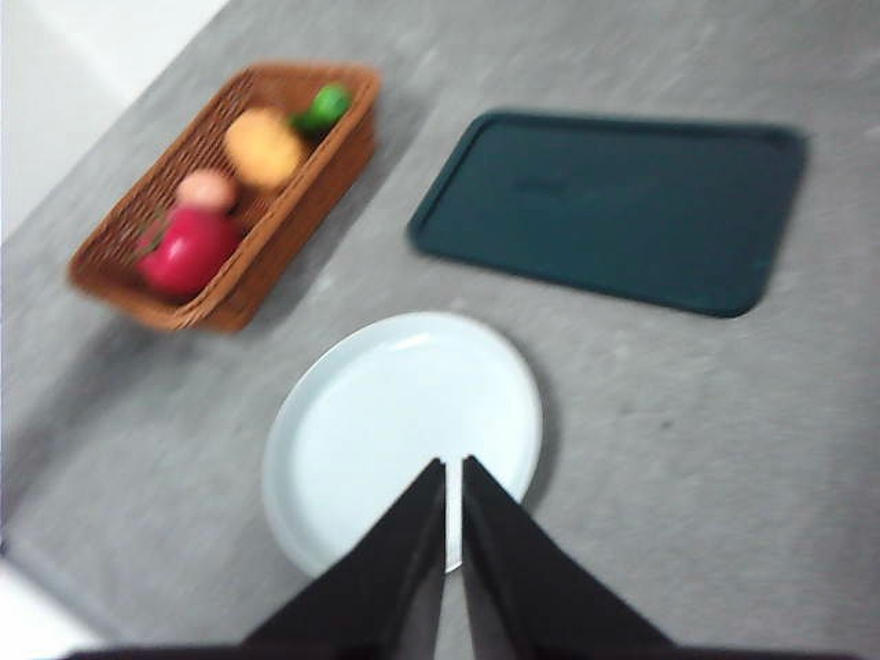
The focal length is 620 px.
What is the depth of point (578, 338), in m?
0.407
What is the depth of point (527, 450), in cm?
36.5
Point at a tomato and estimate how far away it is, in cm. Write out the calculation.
Position in the image: (197, 239)
Edge pixels: (150, 284), (220, 214)
Size in the image = sqrt((220 - 150)^2 + (284 - 214)^2) = 99 px
True size: about 8.0 cm
Depth = focal length * true size / size in the image = 620 * 8.0 / 99 = 50.1 cm
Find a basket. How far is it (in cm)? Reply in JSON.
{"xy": [279, 219], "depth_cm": 48.2}
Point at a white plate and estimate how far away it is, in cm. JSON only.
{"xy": [422, 385], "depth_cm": 42.3}
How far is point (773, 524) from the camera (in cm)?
31.3
